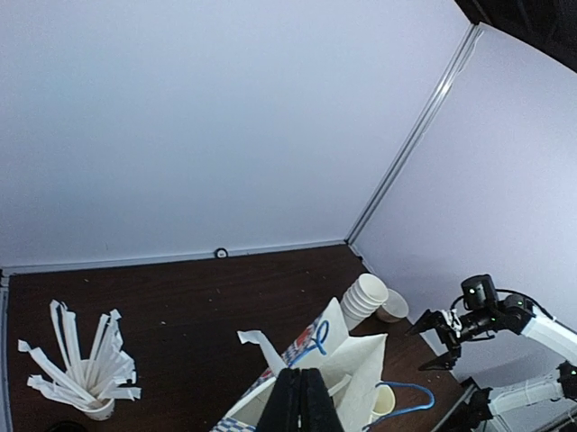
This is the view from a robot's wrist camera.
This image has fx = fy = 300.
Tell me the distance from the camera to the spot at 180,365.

543 mm.

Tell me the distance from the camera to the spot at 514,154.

716 mm.

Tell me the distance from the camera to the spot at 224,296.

736 mm.

